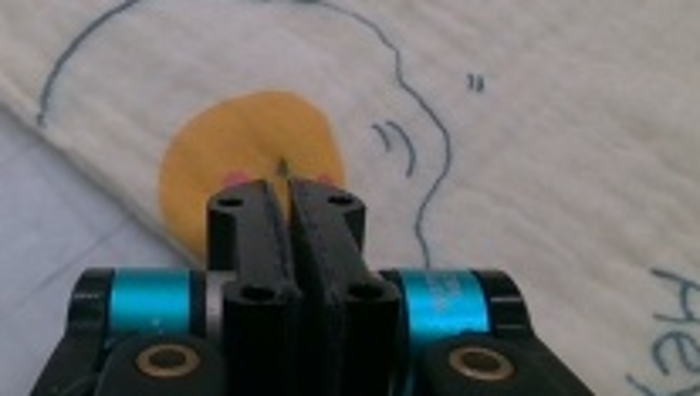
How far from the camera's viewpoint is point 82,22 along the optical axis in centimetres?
13.9

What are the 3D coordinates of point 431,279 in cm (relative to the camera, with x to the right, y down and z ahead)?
(0.9, 0.9, 8.7)

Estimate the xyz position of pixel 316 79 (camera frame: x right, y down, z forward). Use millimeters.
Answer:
(-7, -22, 138)

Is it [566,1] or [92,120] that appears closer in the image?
[92,120]

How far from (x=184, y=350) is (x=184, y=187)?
57 mm

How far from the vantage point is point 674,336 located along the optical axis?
12.0 centimetres

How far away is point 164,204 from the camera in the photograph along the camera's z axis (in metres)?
0.120

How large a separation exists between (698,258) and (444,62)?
0.053 metres

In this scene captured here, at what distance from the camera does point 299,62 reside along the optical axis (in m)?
0.139

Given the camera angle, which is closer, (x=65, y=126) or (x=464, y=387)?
(x=464, y=387)

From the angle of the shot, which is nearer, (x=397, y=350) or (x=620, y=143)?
(x=397, y=350)

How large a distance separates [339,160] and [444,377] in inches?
2.47

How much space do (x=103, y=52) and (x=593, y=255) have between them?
93mm

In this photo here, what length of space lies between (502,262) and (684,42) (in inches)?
2.40

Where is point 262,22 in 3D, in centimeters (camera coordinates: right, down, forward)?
(-1.8, -3.4, 14.4)

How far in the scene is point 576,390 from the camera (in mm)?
76

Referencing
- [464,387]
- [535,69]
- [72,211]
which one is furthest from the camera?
[535,69]

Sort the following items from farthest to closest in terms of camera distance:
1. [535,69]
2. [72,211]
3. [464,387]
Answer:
[535,69] > [72,211] > [464,387]

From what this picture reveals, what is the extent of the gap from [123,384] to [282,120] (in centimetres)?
7.5

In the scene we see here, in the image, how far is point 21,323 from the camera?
0.107 m

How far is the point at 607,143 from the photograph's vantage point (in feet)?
0.449

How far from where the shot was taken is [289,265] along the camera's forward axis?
8.2 centimetres

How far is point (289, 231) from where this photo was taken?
0.314 feet
